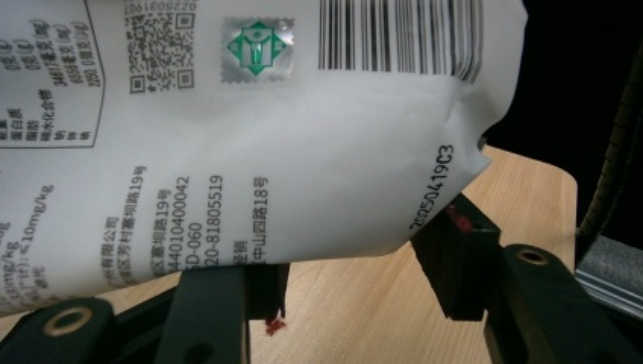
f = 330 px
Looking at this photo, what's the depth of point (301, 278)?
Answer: 19.3 centimetres
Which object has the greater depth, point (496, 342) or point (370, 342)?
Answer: point (370, 342)
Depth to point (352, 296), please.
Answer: 18.5 centimetres
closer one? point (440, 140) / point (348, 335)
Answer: point (440, 140)
